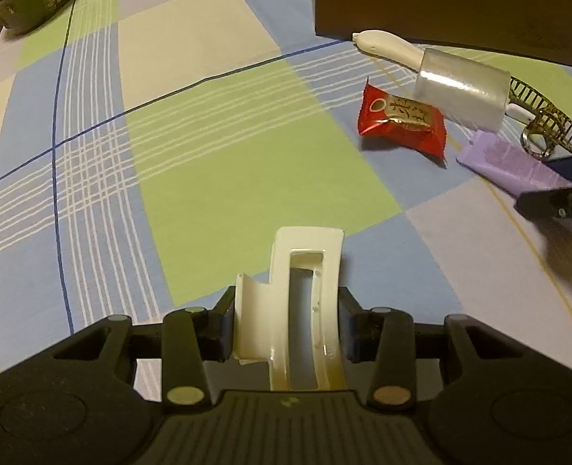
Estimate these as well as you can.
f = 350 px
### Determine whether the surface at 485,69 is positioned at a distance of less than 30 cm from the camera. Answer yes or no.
Yes

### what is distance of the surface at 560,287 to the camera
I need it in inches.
Around 7.1 in

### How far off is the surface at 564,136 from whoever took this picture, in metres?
Around 0.218 m

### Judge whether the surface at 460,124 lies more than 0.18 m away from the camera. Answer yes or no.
Yes

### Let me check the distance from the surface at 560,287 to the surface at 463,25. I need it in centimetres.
Around 24.6 cm

